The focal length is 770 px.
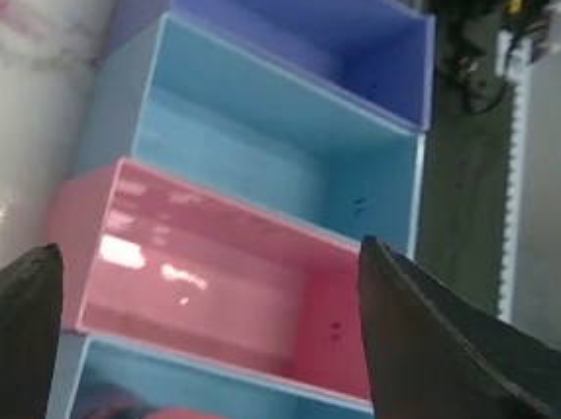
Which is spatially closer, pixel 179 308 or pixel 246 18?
pixel 179 308

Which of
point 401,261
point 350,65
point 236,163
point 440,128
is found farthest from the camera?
point 440,128

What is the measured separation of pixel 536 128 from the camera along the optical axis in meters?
0.628

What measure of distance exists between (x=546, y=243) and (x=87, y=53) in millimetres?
389

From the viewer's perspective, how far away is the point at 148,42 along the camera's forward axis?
0.348 m

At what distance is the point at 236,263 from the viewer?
430 mm

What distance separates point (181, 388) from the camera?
39.4cm

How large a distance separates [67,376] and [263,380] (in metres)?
0.090

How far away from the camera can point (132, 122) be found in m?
0.330

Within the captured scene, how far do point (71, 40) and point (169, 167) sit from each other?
0.279ft

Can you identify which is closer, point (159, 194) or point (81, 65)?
point (159, 194)

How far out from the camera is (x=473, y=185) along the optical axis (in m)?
0.568

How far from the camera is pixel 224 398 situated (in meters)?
0.408

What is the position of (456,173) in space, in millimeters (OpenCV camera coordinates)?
(124, -26, 558)

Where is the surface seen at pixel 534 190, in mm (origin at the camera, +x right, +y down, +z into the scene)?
(196, -15, 613)

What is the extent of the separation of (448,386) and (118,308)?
1.002 feet

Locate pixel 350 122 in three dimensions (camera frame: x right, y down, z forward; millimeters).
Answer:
(37, -48, 424)

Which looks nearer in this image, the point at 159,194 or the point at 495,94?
the point at 159,194

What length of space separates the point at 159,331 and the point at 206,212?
71 millimetres

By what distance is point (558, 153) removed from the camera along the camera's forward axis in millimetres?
642

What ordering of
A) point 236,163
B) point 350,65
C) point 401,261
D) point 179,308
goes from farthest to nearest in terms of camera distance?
point 350,65
point 236,163
point 179,308
point 401,261

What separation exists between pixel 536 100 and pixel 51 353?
56.4 cm

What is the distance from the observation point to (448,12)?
56.9 centimetres
